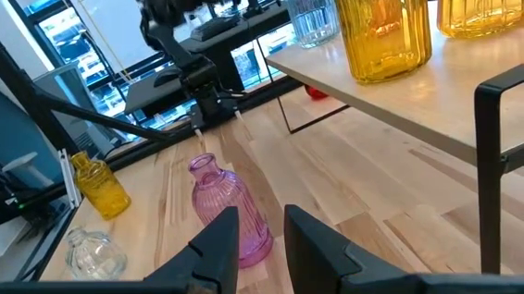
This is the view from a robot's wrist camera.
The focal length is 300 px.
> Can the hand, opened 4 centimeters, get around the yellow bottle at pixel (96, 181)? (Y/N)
N
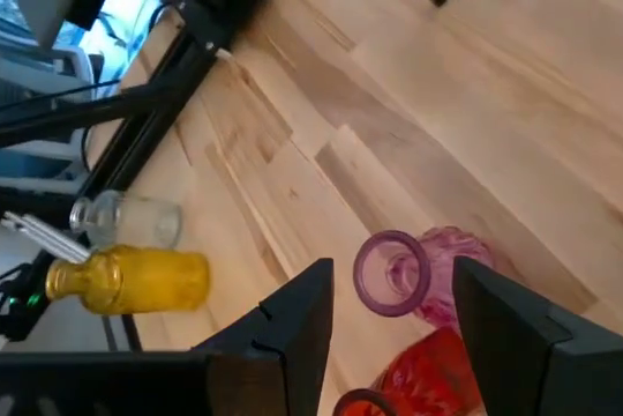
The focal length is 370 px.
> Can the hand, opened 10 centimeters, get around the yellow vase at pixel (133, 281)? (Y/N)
Y
